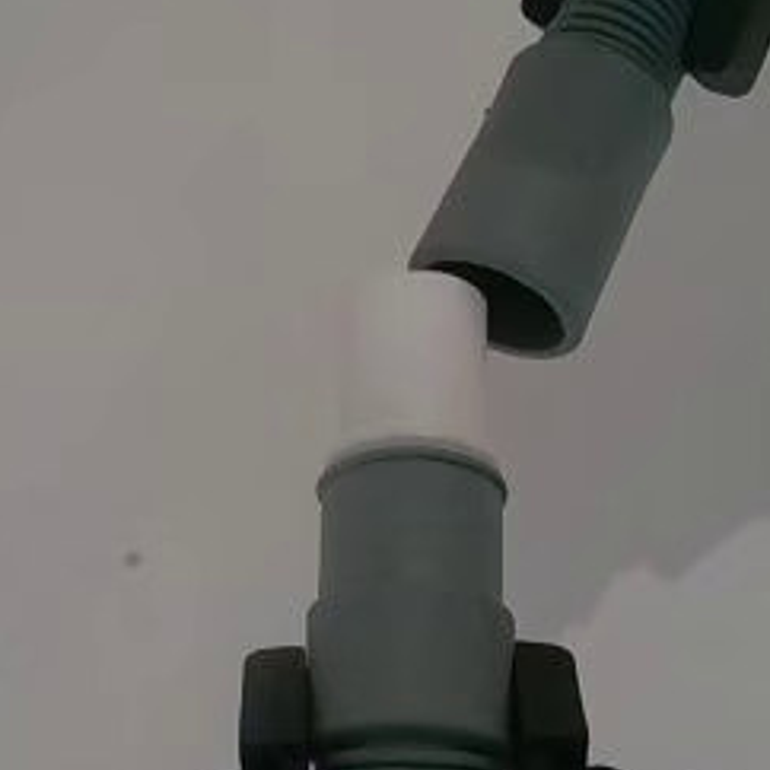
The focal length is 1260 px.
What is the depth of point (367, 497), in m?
0.164
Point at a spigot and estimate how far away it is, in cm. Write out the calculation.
Position in the image: (415, 367)
Edges: (347, 366), (483, 369)
Span in pixels = √((483 - 347)² + (369 - 366)²) = 136 px
Real span ≈ 1.9 cm
Depth = focal length × real span / span in pixels = 1260 × 1.9 / 136 = 17.6 cm
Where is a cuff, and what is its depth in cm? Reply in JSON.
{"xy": [558, 179], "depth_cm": 17.9}
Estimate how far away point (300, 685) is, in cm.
15.8
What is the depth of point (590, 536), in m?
0.303
